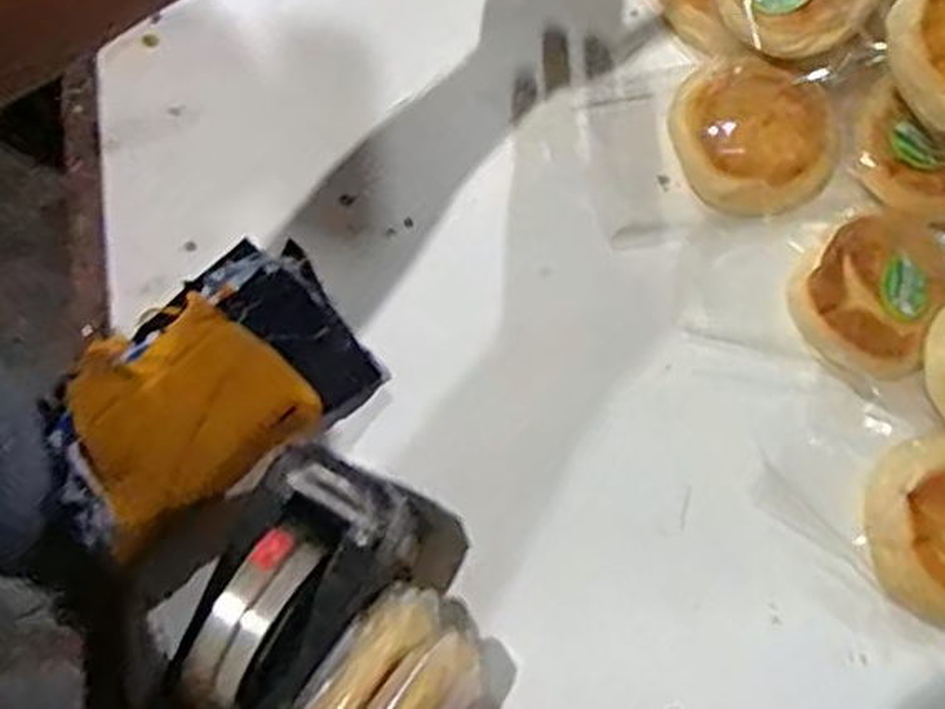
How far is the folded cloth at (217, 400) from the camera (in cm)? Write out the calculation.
Opposite edges: (58, 495), (337, 310)
Real size ≈ 19.8 cm
Size in pixels = sqrt((337 - 58)^2 + (495 - 310)^2) = 335 px
Focal length ≈ 1000 px
Depth = focal length * real size / size in pixels = 1000 * 19.8 / 335 = 59.1 cm
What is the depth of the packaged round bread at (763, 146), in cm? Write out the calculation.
Opposite edges: (668, 136), (840, 136)
Real size ≈ 10.7 cm
Size in pixels = 840 - 668 = 172 px
Depth = focal length * real size / size in pixels = 1000 * 10.7 / 172 = 62.2 cm
